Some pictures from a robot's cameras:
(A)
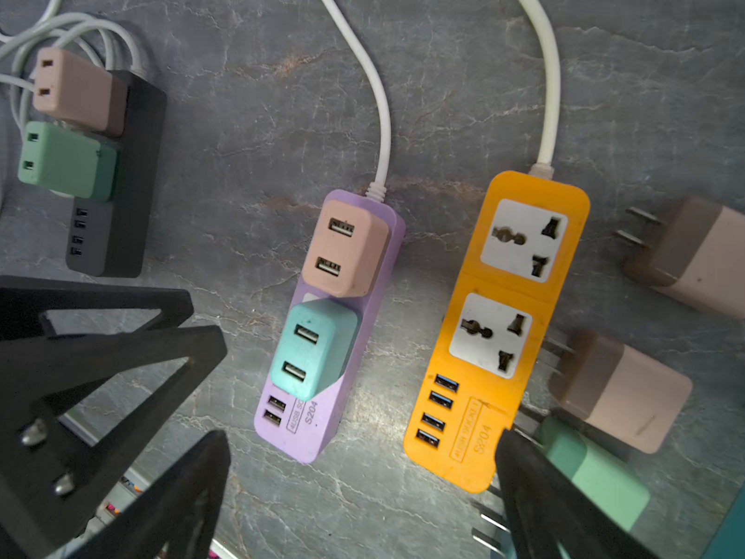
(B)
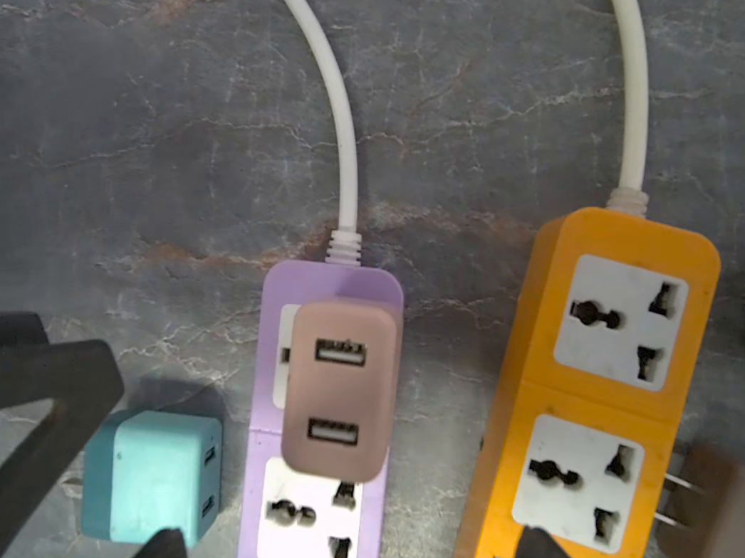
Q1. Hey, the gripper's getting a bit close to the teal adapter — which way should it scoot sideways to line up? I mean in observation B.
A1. Left.

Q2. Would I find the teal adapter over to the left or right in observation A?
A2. Left.

